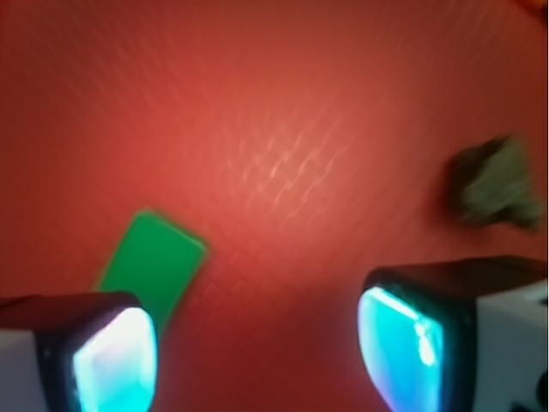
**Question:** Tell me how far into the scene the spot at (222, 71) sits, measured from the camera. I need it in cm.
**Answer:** 12

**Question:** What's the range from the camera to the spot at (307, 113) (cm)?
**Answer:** 12

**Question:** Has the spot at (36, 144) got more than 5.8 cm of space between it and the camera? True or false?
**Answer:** true

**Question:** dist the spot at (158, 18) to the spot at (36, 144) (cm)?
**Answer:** 8

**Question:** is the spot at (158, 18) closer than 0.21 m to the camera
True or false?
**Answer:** true

